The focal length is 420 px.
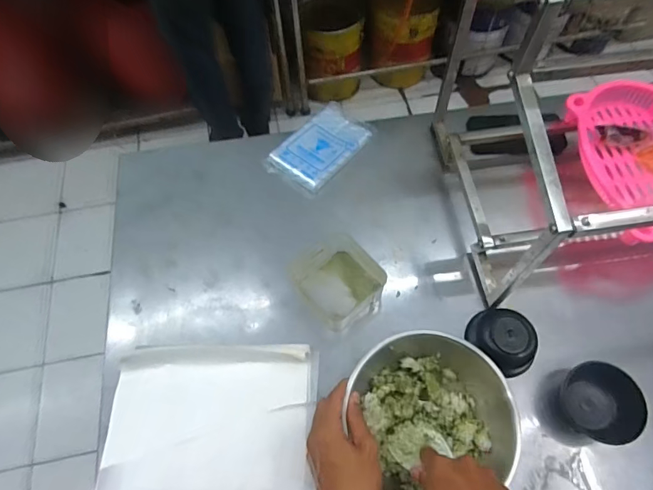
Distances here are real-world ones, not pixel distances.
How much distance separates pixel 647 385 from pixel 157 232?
711 millimetres

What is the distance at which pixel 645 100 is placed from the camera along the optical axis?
652 mm

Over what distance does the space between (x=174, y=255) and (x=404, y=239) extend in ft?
1.129

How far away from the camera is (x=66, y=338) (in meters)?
1.520

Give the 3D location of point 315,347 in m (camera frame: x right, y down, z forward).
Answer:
(-0.015, 0.140, 0.576)

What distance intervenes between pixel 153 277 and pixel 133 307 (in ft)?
0.164

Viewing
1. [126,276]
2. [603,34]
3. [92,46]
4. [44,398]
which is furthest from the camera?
[603,34]

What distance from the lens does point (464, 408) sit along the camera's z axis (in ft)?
1.654

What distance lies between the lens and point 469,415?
50.7 cm

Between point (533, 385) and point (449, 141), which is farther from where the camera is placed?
point (449, 141)

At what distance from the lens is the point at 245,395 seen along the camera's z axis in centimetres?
55.1

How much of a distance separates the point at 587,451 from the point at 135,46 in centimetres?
195.1

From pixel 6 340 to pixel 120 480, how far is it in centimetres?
130.8

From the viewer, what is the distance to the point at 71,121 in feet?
5.933

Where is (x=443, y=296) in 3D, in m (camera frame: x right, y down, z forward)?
(0.171, 0.075, 0.605)

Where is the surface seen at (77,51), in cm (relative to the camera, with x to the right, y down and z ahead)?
(-96.0, -74.9, 167.1)

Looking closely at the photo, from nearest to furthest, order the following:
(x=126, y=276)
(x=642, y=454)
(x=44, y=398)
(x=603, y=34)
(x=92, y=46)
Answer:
(x=642, y=454) → (x=126, y=276) → (x=44, y=398) → (x=92, y=46) → (x=603, y=34)

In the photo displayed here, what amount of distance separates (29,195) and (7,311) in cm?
56.9

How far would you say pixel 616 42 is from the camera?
1.971 meters

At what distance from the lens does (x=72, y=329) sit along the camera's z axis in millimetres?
1529

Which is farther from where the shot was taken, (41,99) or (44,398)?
(41,99)

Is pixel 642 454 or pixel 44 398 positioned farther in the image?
pixel 44 398

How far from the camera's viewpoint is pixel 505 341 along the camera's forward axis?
1.733ft
